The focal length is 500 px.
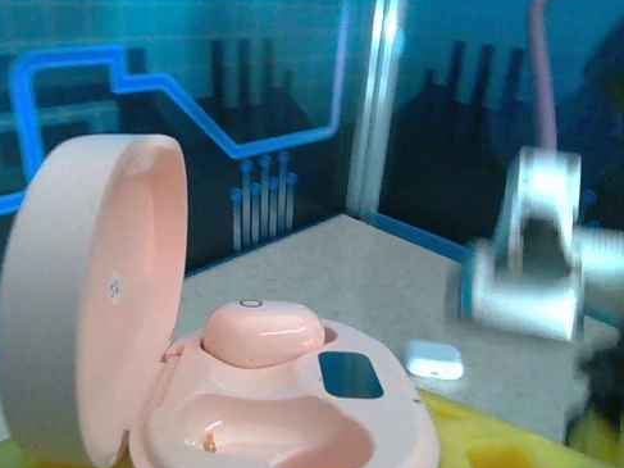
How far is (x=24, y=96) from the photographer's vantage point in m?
0.46

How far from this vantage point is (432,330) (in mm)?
601

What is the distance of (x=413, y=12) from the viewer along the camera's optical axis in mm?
771

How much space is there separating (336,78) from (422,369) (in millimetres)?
467

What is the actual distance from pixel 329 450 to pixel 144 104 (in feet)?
1.84

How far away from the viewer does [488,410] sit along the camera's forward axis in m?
0.49

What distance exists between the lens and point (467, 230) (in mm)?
819

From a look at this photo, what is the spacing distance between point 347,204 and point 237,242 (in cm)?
25.6

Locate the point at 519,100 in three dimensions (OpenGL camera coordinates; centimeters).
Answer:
(28.4, 18.3, -70.4)

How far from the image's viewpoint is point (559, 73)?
0.66 meters

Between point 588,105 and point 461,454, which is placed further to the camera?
point 588,105

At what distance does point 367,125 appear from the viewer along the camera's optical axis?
33.44 inches

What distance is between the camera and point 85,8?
18.63 inches

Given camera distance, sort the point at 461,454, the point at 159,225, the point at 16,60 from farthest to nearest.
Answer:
the point at 16,60
the point at 159,225
the point at 461,454

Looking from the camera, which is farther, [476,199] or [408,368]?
[476,199]

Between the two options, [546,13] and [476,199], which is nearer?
[546,13]

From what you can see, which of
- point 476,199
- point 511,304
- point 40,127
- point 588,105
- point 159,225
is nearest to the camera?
point 159,225

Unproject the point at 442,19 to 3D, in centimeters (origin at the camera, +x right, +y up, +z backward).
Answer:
(19.0, 31.3, -74.2)

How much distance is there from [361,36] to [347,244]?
32.6 centimetres

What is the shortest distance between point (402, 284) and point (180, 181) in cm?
62.9

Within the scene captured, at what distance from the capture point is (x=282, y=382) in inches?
2.77

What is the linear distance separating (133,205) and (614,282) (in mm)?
159

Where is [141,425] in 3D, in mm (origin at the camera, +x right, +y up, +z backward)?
(-21, -24, -61)
